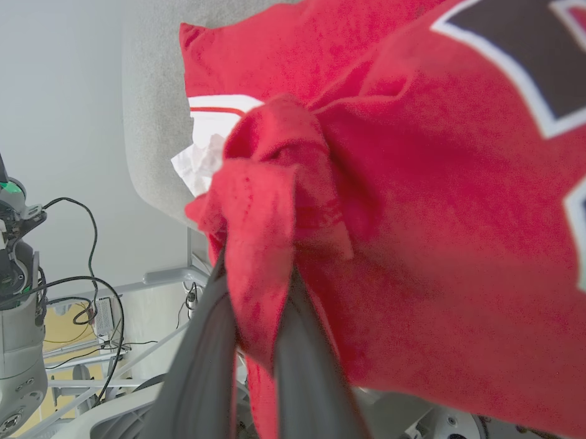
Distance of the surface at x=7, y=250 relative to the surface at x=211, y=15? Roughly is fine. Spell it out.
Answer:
Two hundred eighty-six millimetres
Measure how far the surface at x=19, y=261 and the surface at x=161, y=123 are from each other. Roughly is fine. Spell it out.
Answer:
Two hundred nineteen millimetres
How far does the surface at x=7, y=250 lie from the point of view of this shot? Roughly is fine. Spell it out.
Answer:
Two hundred fifty-two millimetres
